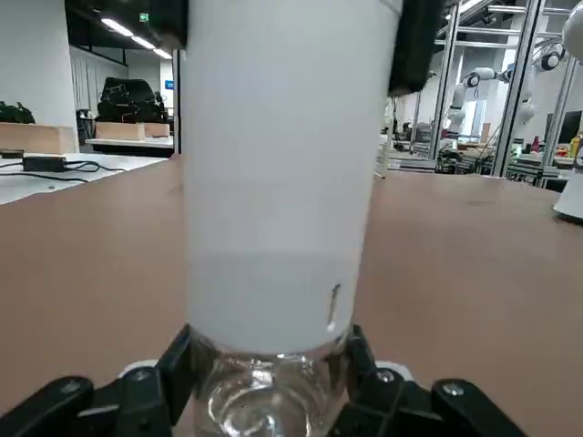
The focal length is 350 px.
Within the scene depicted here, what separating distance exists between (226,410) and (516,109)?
150.8 centimetres

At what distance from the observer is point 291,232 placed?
10.7cm

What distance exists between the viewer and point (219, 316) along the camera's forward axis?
0.12 m

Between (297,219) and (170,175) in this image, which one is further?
(170,175)

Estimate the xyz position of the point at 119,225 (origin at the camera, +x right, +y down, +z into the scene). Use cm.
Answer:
(-22.8, 0.2, 46.3)

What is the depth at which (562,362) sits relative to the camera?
230mm

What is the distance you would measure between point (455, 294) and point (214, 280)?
0.27 m

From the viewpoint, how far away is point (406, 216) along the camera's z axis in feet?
1.99

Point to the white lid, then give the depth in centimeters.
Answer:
(278, 164), 10.1 centimeters

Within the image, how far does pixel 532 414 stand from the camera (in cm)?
18.5

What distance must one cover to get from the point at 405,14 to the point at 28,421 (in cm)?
14.5

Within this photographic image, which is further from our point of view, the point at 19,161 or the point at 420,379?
the point at 19,161

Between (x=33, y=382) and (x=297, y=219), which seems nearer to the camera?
(x=297, y=219)

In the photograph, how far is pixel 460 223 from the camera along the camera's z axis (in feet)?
1.92

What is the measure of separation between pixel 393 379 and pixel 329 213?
0.05 m

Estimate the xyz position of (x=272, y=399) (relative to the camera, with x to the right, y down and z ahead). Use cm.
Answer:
(-0.7, 6.1, 12.2)

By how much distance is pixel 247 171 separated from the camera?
0.10m

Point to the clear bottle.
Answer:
[265, 401]

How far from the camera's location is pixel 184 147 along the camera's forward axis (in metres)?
0.11
